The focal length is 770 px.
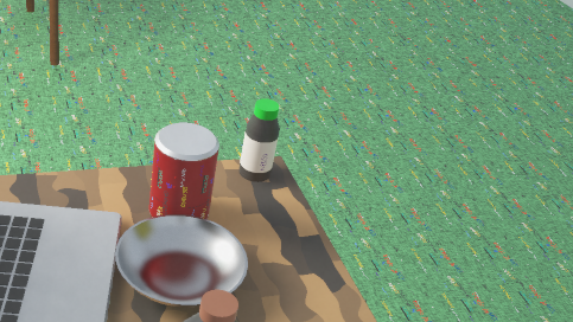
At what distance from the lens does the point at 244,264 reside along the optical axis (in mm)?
838

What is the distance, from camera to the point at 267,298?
2.772 ft

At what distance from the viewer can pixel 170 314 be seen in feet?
2.621

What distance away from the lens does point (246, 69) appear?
8.444ft

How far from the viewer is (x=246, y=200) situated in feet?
3.220

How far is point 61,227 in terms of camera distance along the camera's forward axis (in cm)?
85.9

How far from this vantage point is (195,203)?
88.9 cm

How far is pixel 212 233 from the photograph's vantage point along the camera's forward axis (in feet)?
2.898
